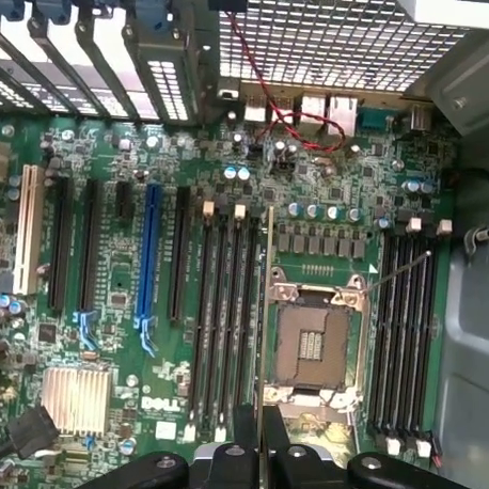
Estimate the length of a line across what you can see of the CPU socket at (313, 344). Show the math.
Physical size ≈ 8.6 cm
Endpoints: (308, 413), (318, 285)
Apparent size = √((318 - 308)² + (413 - 285)²) = 128 px
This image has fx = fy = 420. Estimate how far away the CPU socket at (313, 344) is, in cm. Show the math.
Distance from the camera = focal length × physical size / apparent size = 420 × 8.6 / 128 = 28.2 cm
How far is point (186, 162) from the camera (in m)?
0.291
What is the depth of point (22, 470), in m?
0.292
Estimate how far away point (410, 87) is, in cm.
24.4
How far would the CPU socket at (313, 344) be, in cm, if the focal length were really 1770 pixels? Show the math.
Distance from the camera = focal length × physical size / apparent size = 1770 × 8.6 / 128 = 118.9 cm
